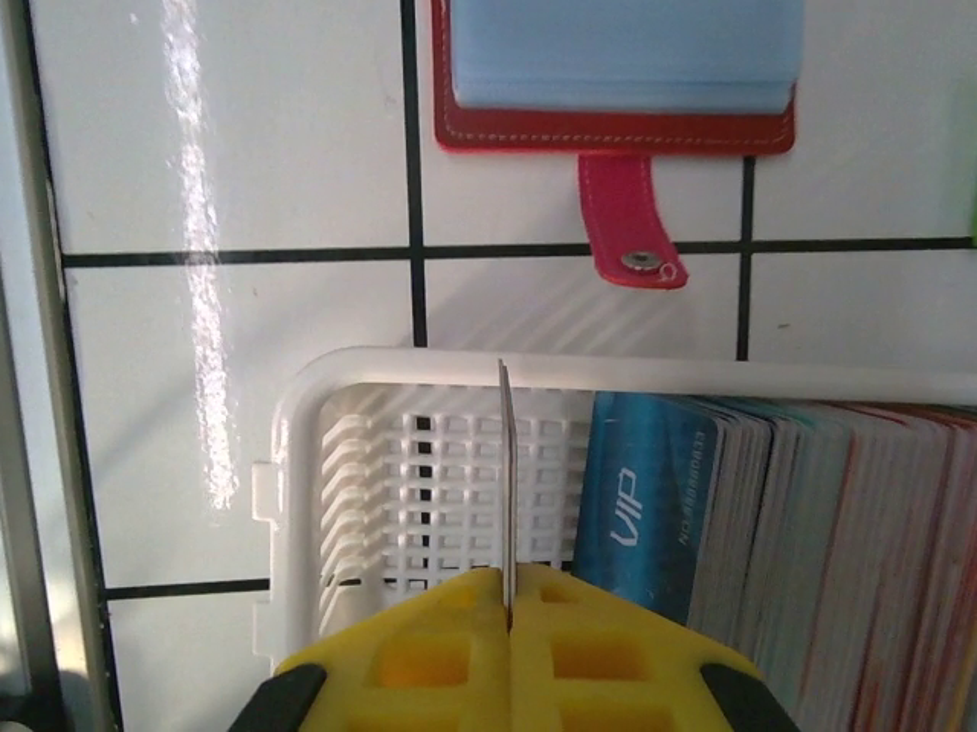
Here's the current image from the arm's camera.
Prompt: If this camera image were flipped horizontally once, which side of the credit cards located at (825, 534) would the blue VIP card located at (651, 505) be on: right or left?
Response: right

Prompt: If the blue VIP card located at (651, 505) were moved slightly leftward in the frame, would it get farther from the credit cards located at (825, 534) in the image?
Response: yes

